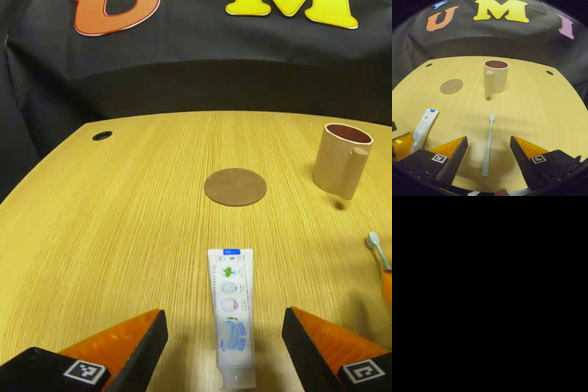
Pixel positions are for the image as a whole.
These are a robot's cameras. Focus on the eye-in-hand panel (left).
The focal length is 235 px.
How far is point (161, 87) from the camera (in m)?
0.489
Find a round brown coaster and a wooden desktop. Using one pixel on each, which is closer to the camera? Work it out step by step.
Round brown coaster: at (236, 187), depth ≈ 30.7 cm
Wooden desktop: at (112, 244), depth ≈ 23.7 cm
Depths: 23.7 < 30.7
Answer: wooden desktop
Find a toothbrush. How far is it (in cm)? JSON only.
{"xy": [378, 247], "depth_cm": 22.4}
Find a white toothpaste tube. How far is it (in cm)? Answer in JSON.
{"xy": [231, 315], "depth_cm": 16.7}
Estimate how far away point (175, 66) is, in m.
0.449
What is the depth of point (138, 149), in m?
0.394
